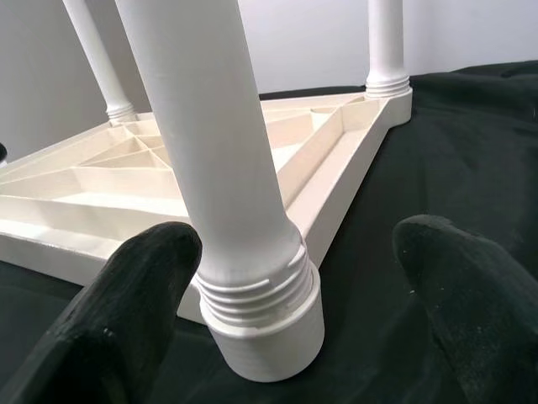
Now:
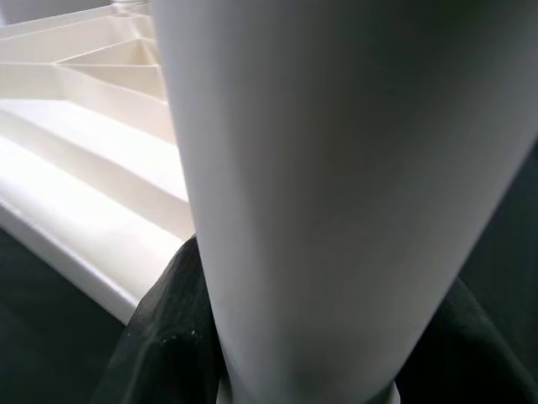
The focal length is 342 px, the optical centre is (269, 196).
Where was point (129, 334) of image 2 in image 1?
on the gripper
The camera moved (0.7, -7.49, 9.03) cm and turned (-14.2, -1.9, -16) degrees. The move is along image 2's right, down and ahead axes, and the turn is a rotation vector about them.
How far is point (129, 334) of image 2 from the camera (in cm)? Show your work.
In image 1: it moves with the camera, so can't triangulate
Depth by eye ≈ 5.8 cm
